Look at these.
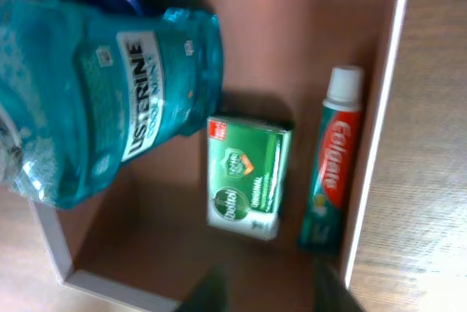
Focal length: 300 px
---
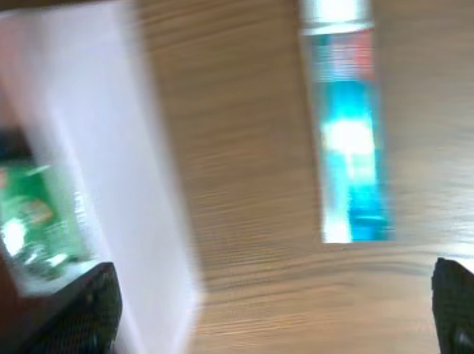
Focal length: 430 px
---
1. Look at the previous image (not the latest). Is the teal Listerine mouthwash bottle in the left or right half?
left
